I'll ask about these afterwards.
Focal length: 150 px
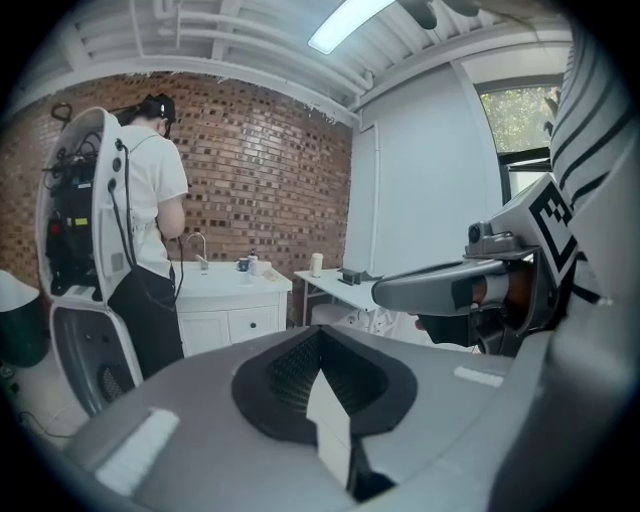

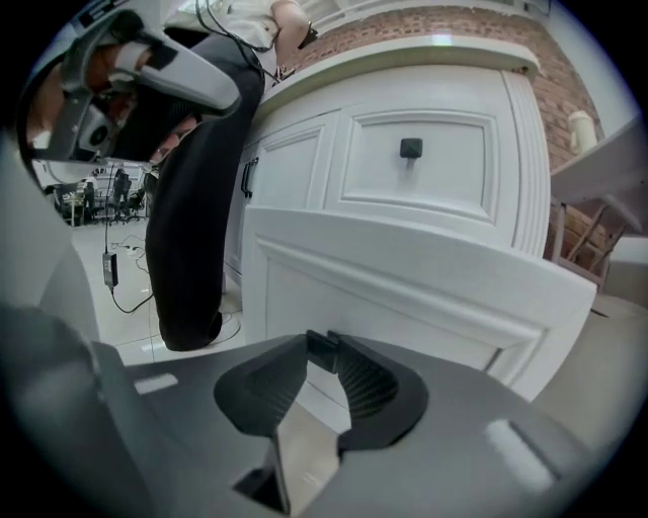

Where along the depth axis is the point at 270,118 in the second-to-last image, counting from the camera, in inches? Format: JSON {"value_in": 42}
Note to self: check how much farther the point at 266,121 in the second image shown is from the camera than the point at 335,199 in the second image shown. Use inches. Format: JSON {"value_in": 4}
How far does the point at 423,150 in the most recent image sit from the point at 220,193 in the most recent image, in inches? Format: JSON {"value_in": 18}
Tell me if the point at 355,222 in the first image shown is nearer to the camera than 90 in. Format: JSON {"value": true}
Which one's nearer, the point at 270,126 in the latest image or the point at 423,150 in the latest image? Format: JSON {"value": "point at 423,150 in the latest image"}
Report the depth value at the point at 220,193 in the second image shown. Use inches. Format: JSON {"value_in": 13}
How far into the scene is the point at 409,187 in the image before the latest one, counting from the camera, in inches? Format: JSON {"value_in": 44}
